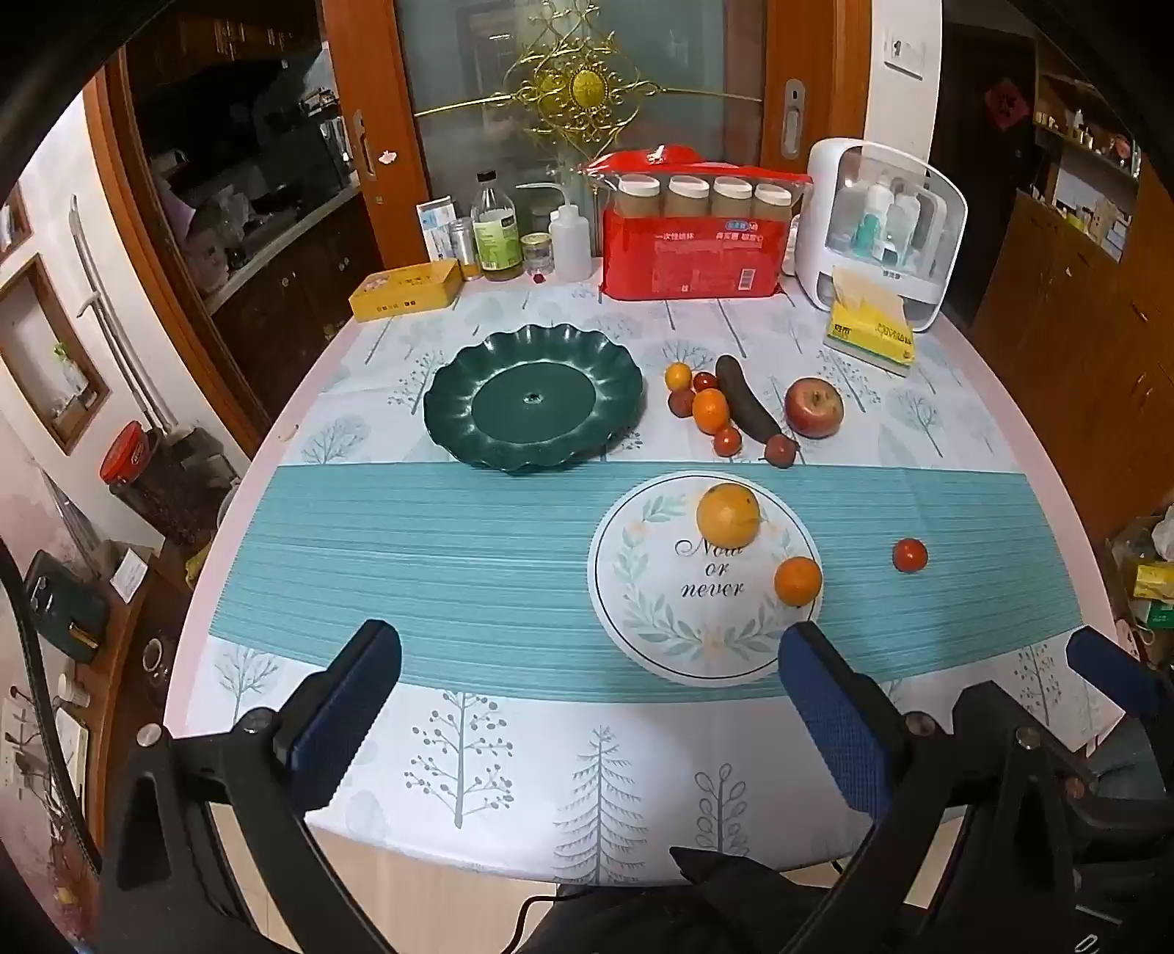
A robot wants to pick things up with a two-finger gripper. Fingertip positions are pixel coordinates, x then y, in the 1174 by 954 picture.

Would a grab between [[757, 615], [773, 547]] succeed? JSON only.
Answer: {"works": false, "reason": "slips"}

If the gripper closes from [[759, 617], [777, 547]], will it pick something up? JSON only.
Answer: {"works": false, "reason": "slips"}

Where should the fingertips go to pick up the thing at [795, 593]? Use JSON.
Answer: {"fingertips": [[765, 566], [820, 609]]}

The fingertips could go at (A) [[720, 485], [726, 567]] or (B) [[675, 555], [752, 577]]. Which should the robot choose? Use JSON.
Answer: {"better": "A", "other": "misses"}

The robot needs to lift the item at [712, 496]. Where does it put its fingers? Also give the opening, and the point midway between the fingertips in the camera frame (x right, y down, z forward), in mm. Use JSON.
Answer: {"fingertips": [[686, 509], [766, 539]], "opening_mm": 75, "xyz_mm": [122, 23, 376]}

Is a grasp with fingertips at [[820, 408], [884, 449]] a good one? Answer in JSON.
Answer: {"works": false, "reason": "finger_hits_object"}

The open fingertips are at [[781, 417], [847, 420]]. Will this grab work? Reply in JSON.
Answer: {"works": true}

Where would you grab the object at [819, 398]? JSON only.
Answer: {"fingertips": [[776, 396], [848, 429]]}

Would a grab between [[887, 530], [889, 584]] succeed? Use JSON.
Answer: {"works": false, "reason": "slips"}

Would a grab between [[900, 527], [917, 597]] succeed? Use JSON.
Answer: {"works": true}

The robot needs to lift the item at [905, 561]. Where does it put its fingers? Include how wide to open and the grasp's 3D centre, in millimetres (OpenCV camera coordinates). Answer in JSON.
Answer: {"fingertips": [[887, 539], [924, 582]], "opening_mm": 57, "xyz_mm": [305, 60, 348]}

